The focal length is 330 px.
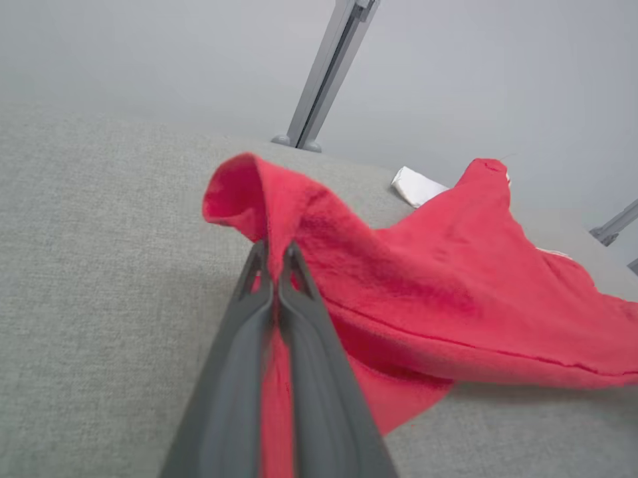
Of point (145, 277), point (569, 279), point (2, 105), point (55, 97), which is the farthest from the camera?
point (55, 97)

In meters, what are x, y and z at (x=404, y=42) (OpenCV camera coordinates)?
(0.146, -0.338, 0.559)

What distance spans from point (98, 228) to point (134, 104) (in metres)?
0.46

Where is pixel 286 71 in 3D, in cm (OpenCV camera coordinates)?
(-5.7, -29.1, 54.8)

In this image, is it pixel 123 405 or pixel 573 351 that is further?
pixel 573 351

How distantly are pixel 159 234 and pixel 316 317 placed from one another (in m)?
0.15

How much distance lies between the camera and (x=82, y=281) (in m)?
0.15

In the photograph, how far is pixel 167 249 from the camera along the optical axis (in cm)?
18.2

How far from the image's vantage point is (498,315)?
23.1 cm

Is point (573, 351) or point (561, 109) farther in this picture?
point (561, 109)

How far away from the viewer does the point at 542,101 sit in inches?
27.73

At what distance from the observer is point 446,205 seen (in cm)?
33.1

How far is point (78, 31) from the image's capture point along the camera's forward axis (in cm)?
42.9

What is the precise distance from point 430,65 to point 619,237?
0.90 m

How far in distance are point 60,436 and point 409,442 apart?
6.00 inches

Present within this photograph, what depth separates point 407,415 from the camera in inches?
6.88

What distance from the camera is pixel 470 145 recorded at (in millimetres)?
751

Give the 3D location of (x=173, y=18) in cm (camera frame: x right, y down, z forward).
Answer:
(-21.7, -33.4, 45.1)

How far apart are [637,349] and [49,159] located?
1.553ft

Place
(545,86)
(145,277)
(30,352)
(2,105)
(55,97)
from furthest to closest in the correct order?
(545,86), (55,97), (2,105), (145,277), (30,352)

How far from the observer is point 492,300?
231mm

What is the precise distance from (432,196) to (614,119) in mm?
705
